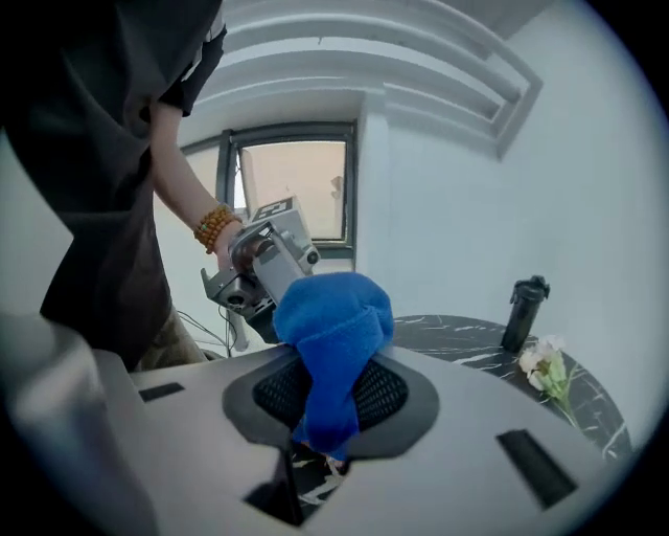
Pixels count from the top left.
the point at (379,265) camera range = 0.795 metres
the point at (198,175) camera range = 0.899 metres
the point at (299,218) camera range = 0.173 metres
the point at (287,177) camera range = 1.067 metres
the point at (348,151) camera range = 0.919 metres
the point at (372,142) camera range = 0.663 metres
